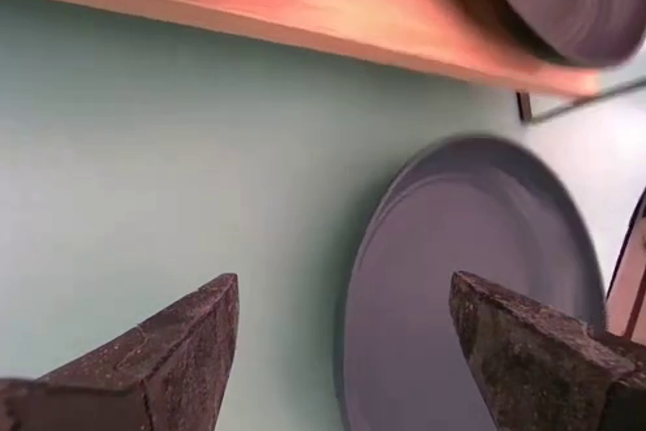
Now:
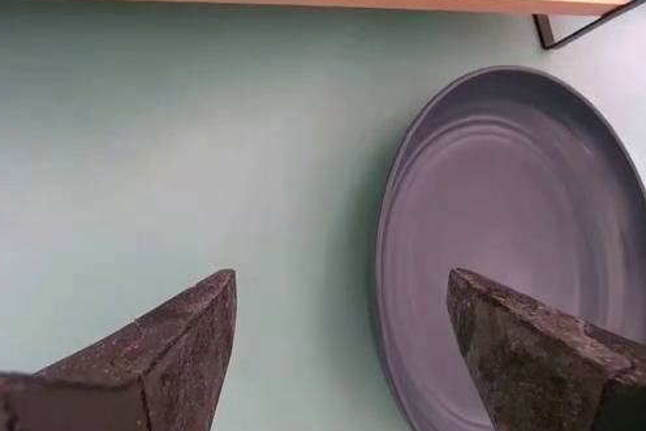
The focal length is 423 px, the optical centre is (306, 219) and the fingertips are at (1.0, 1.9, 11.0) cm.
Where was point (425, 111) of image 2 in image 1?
[414, 161]
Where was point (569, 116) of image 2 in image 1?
[539, 186]
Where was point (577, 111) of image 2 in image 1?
[547, 182]
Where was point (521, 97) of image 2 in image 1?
[499, 163]
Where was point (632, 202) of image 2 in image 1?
[585, 269]
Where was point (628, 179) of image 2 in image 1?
[584, 248]
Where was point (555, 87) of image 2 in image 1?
[529, 160]
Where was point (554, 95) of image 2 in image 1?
[528, 166]
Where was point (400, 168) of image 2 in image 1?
[382, 209]
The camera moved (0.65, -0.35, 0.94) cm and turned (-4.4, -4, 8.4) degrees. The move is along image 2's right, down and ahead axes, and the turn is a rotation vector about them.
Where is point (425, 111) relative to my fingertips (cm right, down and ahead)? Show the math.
Match in image 1: (414, 161)
Lens distortion: small
Without the rotation = (414, 161) rotated by (4.4, 4, -8.4) degrees = (435, 108)
Parallax in x = 435 - 425 = 10 px
Pixels from centre = 435 - 306 = 129 px
Depth = (focal length * move right - pixels from centre * move ahead) / parallax = (423 * 0.65 - 129 * 0.94) / 10 = (274.95 - 121.26) / 10 = 153.69 / 10 = 15.4 cm
Right of the camera = (x - centre x) * depth / focal length = (425 - 306) * 15.4 / 423 = 4.3 cm
Down from the camera = (y - centre y) * depth / focal length = (111 - 219) * 15.4 / 423 = -3.9 cm
Offset = (right, down, depth) - fingertips = (4.3, -3.9, 15.4) - (1.0, 1.9, 11.0) = (3.3, -5.8, 4.4) cm
Between the fingers? no
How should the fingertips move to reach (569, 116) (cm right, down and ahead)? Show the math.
Match in image 1: (539, 186)
Lens distortion: small
Without the rotation = (539, 186) rotated by (4.4, 4, -8.4) degrees = (572, 113)
Parallax in x = 572 - 569 = 3 px, too small to triangulate
Depth by eye: about 22.0 cm
Right of the camera: about 13.9 cm
Down from the camera: about -5.4 cm
Offset = (right, down, depth) - fingertips = (13.9, -5.4, 22.0) - (1.0, 1.9, 11.0) = (12.9, -7.3, 11.0) cm
Between the fingers? no
